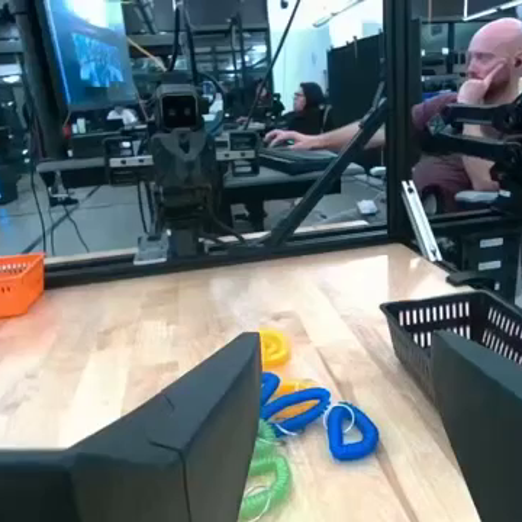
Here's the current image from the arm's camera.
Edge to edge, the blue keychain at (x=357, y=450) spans 3.6 centimetres.
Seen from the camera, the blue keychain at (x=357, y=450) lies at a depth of 33.1 centimetres.
